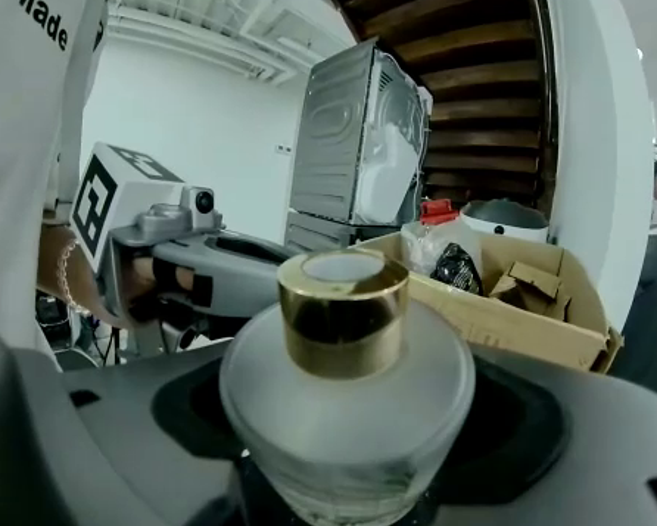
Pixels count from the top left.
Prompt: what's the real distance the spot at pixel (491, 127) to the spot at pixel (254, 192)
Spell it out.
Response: two hundred forty-six centimetres

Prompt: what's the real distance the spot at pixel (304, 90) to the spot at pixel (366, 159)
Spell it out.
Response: two hundred thirty-four centimetres

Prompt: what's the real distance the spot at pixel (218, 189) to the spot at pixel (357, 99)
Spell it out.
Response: one hundred ninety-three centimetres

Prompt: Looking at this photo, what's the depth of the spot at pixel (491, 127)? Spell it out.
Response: one hundred thirty-one centimetres

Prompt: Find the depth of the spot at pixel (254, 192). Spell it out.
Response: two hundred forty-five centimetres

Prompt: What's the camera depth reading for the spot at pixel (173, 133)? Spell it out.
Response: one hundred seventy-four centimetres

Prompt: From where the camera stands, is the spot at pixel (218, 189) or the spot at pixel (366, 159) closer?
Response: the spot at pixel (366, 159)

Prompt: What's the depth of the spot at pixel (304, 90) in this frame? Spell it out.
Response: two hundred thirty-three centimetres

